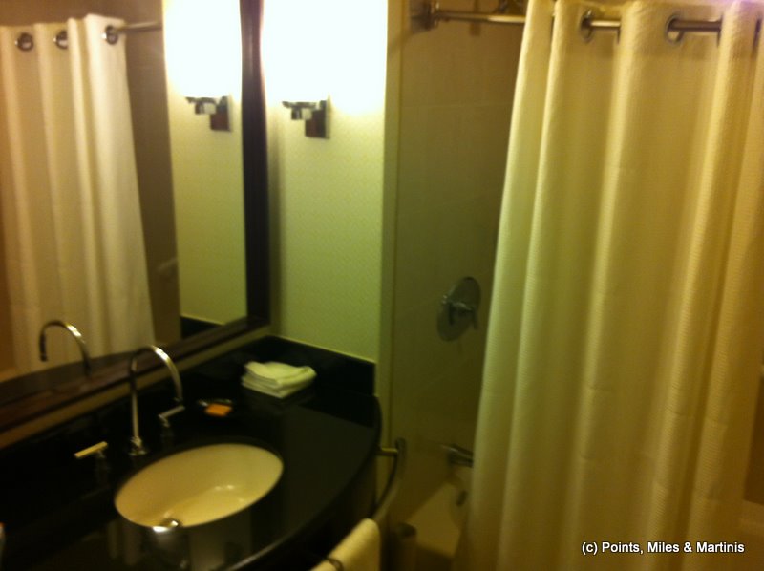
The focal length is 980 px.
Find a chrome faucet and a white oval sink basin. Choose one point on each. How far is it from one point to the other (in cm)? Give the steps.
Chrome faucet: pixel (134, 395), depth ≈ 197.9 cm
White oval sink basin: pixel (199, 485), depth ≈ 204.3 cm
Gap across the image ≈ 22.9 cm
Depth gap = 204.3 − 197.9 = 6.4 cm
Total distance = √(gap across the image² + depth gap²) = √(22.9² + 6.4²) = 23.8 cm
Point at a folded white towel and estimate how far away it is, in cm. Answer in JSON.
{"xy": [276, 378], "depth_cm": 223.2}
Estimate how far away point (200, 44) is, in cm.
218.8
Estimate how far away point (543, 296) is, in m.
2.107
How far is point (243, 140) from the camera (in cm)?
227.3
